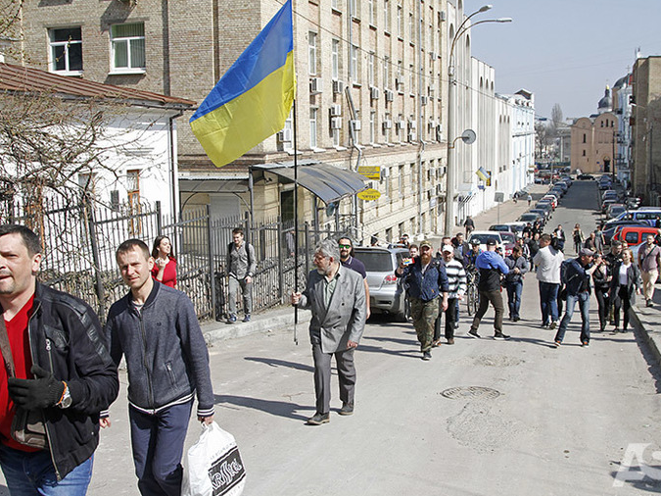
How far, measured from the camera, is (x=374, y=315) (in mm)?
17251

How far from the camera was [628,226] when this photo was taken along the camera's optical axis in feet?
103

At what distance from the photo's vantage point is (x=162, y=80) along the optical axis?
80.2 ft

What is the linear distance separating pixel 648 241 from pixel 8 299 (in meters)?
16.2

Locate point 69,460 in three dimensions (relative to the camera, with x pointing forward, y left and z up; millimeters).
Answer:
(3752, 1264, -1026)

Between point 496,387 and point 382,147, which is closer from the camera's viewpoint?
point 496,387

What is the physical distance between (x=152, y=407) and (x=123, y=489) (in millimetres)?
1552

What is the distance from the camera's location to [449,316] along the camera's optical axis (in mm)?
12868

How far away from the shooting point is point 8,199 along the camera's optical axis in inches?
393

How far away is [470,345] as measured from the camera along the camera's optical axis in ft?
43.0

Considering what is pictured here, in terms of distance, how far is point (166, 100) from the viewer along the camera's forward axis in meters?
18.1

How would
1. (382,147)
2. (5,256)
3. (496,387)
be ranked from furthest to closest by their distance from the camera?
1. (382,147)
2. (496,387)
3. (5,256)

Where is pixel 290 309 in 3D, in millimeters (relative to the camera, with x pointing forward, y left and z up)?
(16077, 835, -1274)

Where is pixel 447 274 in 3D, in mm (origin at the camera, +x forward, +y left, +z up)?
(12237, -1853, -428)

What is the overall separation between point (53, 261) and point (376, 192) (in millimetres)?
18640

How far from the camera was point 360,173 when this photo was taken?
1214 inches

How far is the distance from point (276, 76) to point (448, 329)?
5124 millimetres

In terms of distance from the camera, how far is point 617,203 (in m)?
68.5

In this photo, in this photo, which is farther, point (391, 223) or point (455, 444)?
point (391, 223)

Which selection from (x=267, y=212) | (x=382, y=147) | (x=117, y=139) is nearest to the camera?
(x=117, y=139)

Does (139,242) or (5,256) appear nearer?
(5,256)

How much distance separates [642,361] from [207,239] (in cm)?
748

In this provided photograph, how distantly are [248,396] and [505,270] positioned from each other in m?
6.39
